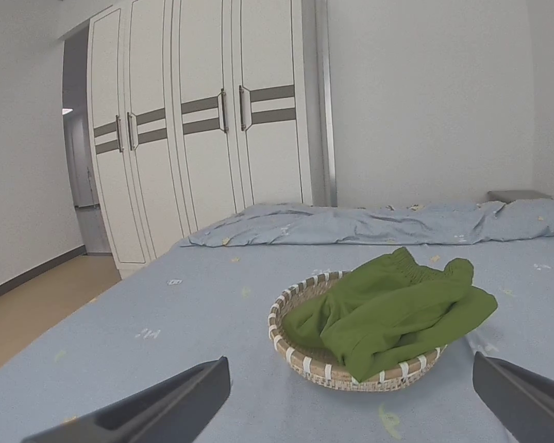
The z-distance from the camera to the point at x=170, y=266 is 89.6 cm.
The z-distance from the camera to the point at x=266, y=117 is 140.4 cm.
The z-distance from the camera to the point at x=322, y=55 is 166.7 cm.
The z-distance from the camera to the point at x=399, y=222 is 86.4 cm.
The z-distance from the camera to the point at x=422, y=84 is 153.1 cm.
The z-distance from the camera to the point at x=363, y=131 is 173.9 cm.
